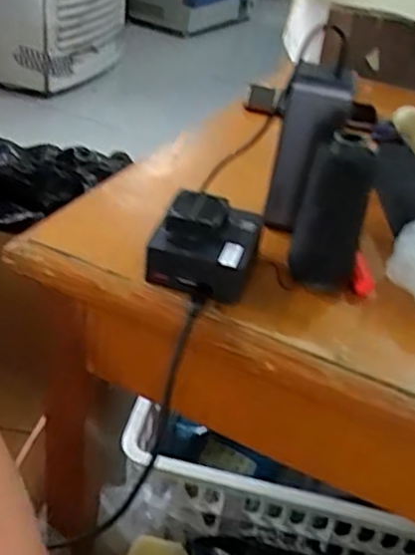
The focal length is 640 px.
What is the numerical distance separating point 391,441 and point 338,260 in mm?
123

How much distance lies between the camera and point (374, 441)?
417 mm

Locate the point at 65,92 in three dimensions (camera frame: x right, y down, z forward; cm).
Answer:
(-49.3, -64.1, 218.2)

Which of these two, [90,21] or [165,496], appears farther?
[90,21]

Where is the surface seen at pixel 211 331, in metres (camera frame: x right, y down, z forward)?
(0.003, 0.036, 0.429)

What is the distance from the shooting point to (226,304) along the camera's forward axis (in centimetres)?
44.2

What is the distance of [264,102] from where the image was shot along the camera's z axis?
0.796 meters

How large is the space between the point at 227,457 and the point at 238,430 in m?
0.306

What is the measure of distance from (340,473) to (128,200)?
28.0 cm

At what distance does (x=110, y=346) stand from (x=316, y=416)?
0.542 ft

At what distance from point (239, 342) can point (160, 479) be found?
0.351 metres

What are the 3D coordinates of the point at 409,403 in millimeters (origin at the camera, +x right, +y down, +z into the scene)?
(124, 76, 397)

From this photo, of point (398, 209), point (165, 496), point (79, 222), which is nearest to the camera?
point (79, 222)

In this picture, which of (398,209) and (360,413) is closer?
(360,413)

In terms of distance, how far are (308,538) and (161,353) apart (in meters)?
0.392

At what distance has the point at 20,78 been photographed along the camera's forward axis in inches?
85.07

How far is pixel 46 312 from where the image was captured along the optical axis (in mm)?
981

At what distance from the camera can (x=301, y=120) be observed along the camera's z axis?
476 millimetres

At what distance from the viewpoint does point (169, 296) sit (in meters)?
0.446

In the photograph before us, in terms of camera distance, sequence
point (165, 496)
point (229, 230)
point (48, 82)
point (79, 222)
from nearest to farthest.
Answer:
point (229, 230), point (79, 222), point (165, 496), point (48, 82)

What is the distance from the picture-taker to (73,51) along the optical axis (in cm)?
224.6

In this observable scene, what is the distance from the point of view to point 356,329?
0.441 meters

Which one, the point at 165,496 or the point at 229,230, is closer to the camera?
the point at 229,230
